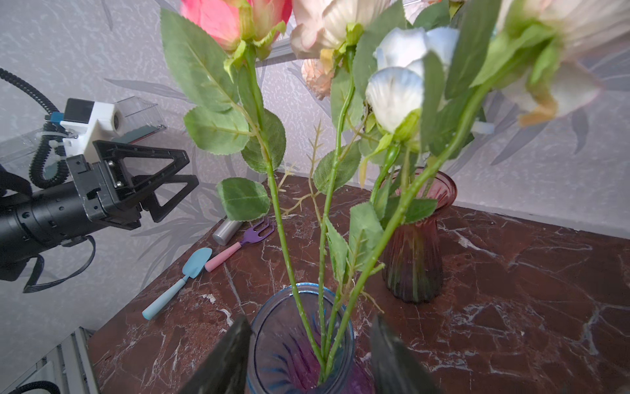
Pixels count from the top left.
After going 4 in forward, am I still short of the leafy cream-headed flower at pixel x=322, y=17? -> Yes
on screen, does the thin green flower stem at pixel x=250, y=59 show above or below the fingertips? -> The thin green flower stem at pixel x=250, y=59 appears above the fingertips in the picture.
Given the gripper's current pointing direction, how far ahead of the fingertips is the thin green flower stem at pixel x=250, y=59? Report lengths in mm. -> Something like 121 mm.
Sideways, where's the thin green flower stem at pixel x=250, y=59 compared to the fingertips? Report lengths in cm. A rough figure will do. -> 4 cm to the left or so.
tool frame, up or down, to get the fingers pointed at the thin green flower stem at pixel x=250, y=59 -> It's up.
